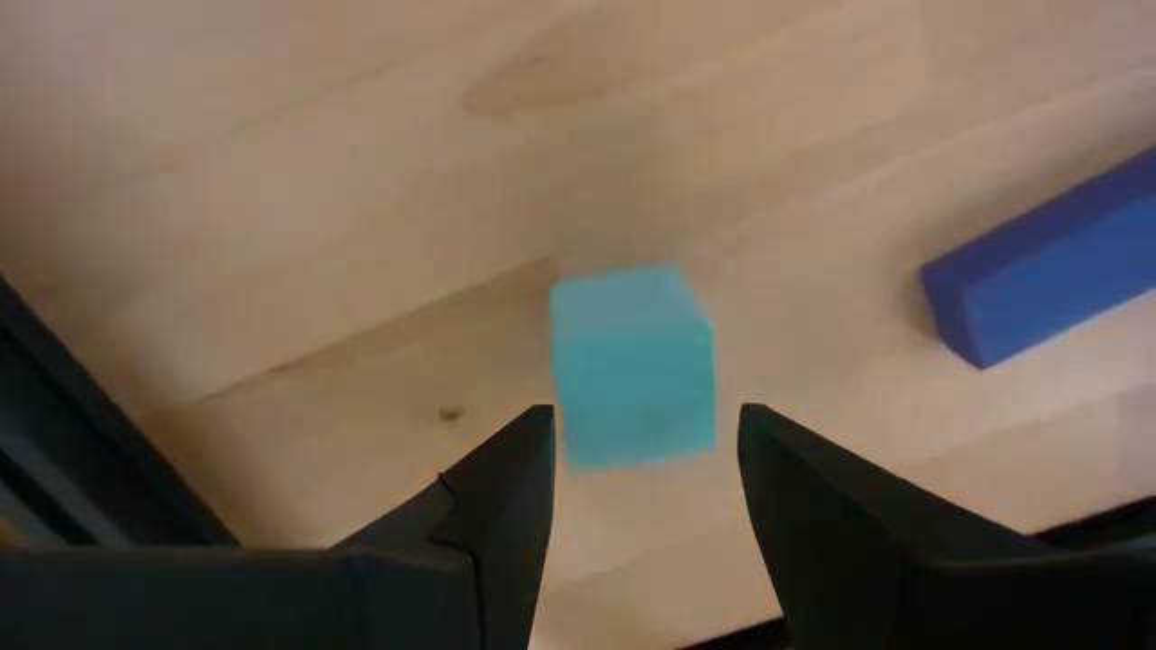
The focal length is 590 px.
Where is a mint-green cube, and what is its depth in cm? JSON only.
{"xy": [629, 367], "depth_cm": 11.9}
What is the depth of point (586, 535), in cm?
21.1
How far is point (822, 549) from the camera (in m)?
0.067
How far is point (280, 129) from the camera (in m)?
0.133
